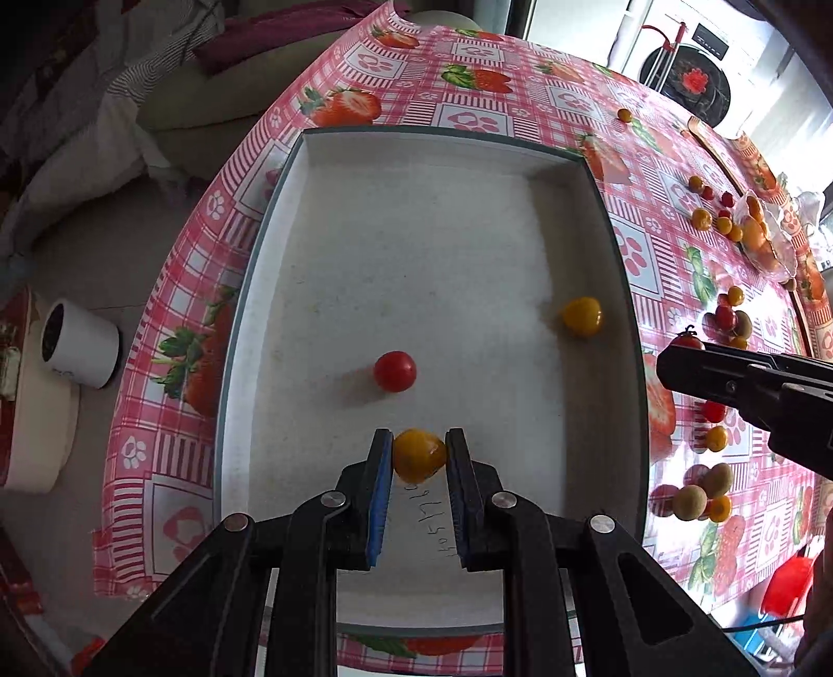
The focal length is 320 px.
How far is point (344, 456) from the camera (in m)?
0.152
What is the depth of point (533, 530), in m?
0.064
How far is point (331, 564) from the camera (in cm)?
6.1
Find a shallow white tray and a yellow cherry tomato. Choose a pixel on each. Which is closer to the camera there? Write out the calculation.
Shallow white tray: pixel (417, 141), depth ≈ 18.8 cm
Yellow cherry tomato: pixel (418, 454), depth ≈ 11.1 cm
Comparison: 11.1 < 18.8
Answer: yellow cherry tomato
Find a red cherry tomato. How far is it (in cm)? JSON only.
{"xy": [688, 340], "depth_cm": 10.2}
